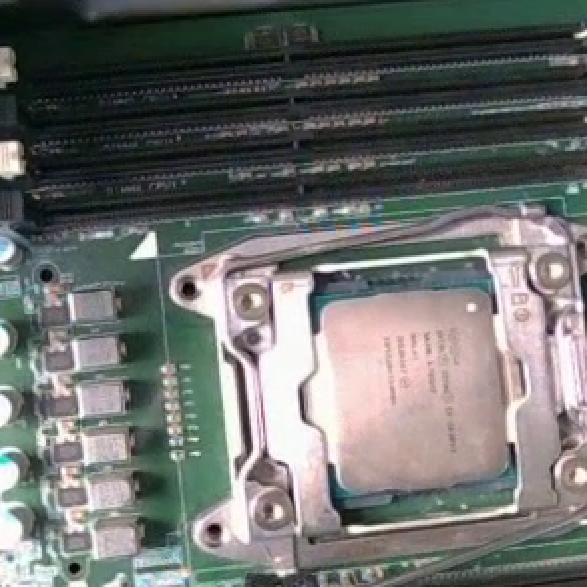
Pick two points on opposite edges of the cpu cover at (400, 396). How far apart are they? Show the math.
Real size ≈ 7.4 cm
Endpoints: (380, 227), (419, 553)
Size in pixels = √((419 − 380)² + (553 − 227)²) = 328 px
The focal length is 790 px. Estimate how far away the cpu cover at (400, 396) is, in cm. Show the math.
Depth = focal length × real size ÷ size in pixels = 790 × 7.4 ÷ 328 = 17.8 cm
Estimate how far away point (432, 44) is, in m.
0.184
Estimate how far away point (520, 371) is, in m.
0.176
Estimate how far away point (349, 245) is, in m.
0.178
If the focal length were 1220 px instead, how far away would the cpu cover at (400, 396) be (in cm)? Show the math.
Depth = focal length × real size ÷ size in pixels = 1220 × 7.4 ÷ 328 = 27.5 cm
